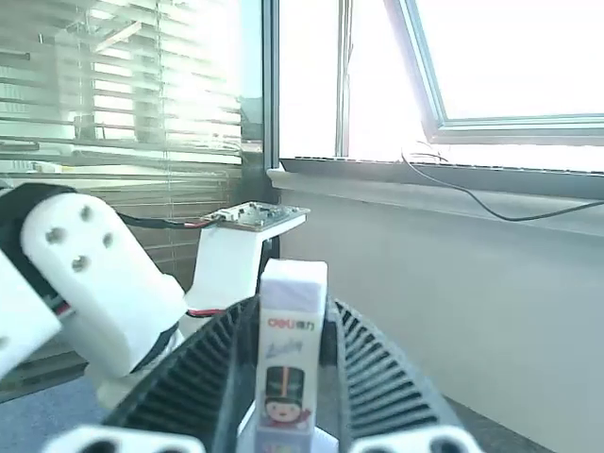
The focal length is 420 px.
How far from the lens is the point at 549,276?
1.488 ft

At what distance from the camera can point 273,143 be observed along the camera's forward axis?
81.0 cm

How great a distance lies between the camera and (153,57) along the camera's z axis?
69.0cm

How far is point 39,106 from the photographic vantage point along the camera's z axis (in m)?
0.598

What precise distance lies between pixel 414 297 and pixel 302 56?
503 millimetres

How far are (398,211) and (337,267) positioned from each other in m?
0.164

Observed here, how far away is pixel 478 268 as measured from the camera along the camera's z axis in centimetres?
51.5

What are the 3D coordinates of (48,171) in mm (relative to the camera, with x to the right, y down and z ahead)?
(-384, -81, 619)

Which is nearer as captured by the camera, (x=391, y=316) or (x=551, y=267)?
(x=551, y=267)

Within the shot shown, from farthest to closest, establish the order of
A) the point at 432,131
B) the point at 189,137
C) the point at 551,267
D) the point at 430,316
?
the point at 432,131 → the point at 189,137 → the point at 430,316 → the point at 551,267

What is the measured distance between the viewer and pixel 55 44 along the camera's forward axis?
1.977 feet

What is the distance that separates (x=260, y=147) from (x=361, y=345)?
747 mm

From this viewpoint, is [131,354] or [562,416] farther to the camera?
[562,416]

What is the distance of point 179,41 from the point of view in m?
0.712

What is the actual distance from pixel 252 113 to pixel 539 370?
0.619 meters

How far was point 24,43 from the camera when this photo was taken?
22.81 inches

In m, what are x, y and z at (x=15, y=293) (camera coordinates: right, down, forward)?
(-0.097, 0.021, 0.139)

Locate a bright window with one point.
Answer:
[511, 57]

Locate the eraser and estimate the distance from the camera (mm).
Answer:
[292,360], 118 mm
